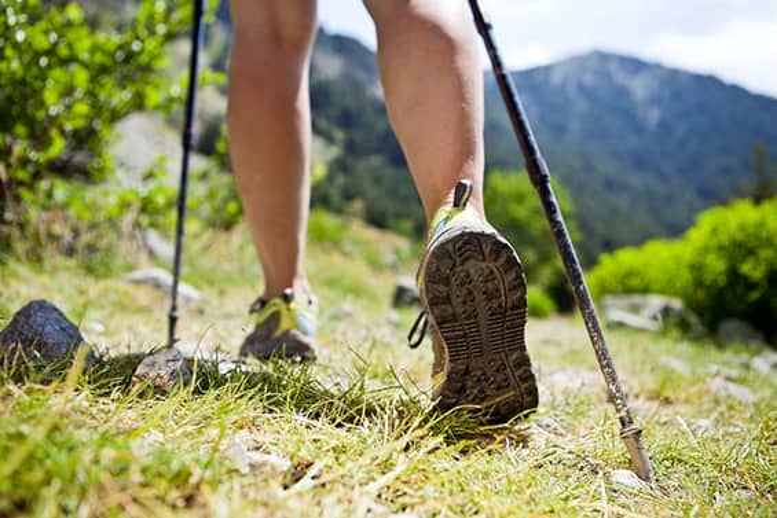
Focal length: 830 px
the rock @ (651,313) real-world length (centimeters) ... 53
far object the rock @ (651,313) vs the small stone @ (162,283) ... rock
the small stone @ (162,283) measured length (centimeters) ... 25
